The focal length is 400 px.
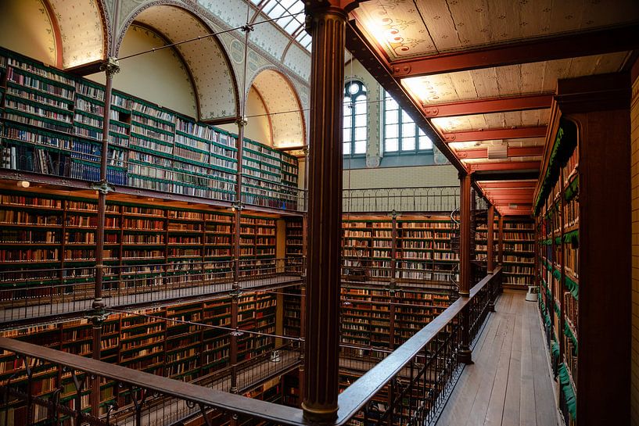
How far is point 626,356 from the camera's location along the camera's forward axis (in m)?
1.97

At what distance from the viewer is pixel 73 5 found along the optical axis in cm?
654

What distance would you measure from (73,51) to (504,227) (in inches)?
457

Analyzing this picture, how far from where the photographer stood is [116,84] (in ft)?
25.9

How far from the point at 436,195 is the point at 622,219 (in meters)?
9.89

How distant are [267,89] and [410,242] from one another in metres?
6.22

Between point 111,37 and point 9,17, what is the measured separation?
1546 mm

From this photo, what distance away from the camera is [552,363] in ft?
12.4

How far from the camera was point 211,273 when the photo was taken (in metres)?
9.27

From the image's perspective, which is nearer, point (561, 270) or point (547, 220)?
point (561, 270)

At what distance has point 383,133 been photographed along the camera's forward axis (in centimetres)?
1334

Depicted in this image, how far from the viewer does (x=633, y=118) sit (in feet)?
6.49

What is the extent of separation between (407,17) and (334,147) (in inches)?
36.8

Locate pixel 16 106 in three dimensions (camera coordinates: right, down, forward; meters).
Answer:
(-4.57, -1.60, 5.98)

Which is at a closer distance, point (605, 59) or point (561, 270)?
point (605, 59)

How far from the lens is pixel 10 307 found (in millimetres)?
5746

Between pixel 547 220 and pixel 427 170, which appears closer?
pixel 547 220

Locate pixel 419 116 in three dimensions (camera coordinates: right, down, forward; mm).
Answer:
(824, -791, 3266)

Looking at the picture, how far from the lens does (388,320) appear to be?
11.4 m

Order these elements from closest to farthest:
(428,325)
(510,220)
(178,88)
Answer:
(428,325), (178,88), (510,220)

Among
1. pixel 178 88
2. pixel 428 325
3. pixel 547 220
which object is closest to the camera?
pixel 428 325

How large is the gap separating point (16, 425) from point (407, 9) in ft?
24.3

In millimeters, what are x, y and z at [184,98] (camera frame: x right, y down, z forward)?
(-3220, -2733, 9500)
